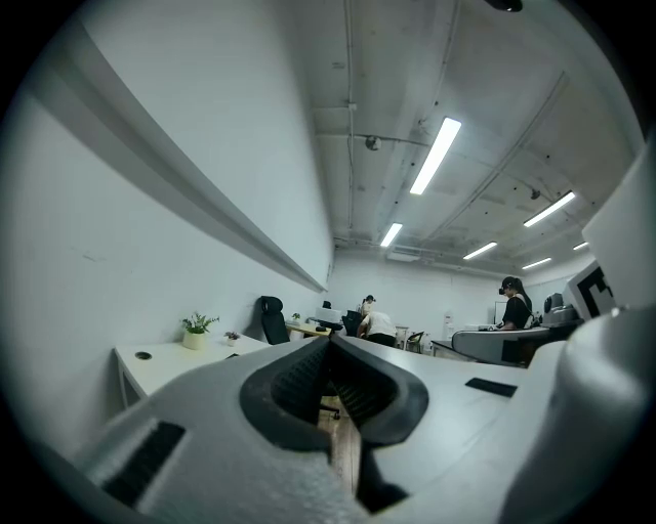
Question: So how far away from us is the spot at (227,315) in this picture? (in feet) Return JSON.
Answer: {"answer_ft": 3.0}

Question: From this vantage point, how far off is the spot at (304,179)? (in feet) Return JSON.
Answer: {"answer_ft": 5.5}

Question: the camera and the spot at (277,301) less than 4ft apart? Return JSON.
Answer: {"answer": false}

Question: Please compute the straight-line distance between the spot at (268,216) and the spot at (293,201). (in feet) Return JSON.
Answer: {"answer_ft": 1.7}

